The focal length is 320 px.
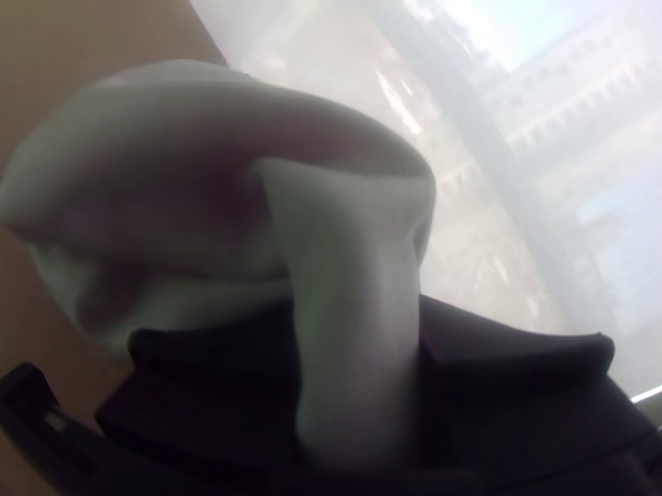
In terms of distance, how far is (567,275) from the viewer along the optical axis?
44.2 centimetres

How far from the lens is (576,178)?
371 millimetres

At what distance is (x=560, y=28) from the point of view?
281mm

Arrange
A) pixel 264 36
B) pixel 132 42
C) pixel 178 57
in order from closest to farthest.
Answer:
pixel 132 42 → pixel 178 57 → pixel 264 36

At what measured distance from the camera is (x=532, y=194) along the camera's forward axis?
424 millimetres

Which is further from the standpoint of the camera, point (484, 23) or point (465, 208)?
point (465, 208)

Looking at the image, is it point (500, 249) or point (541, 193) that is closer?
point (541, 193)

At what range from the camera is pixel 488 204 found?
477 mm

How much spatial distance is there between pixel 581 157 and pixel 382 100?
0.348 m

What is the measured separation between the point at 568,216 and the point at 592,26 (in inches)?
12.34

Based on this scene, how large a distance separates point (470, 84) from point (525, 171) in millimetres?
163

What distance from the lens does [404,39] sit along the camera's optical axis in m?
0.423

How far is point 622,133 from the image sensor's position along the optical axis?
11.61 inches

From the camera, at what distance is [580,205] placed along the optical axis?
38.4 cm

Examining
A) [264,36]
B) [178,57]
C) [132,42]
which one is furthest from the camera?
[264,36]

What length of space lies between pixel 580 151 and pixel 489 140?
0.499 ft

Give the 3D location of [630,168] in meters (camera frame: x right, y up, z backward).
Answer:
(0.453, 0.107, -0.308)

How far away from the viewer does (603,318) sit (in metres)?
0.426

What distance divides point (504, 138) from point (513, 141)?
0.052 ft

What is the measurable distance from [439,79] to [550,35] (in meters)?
0.199

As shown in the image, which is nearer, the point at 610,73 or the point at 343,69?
the point at 610,73

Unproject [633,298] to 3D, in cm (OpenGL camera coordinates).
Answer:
(54.3, -11.8, -37.7)

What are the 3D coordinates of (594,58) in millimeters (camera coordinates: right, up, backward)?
(374, 266, -271)
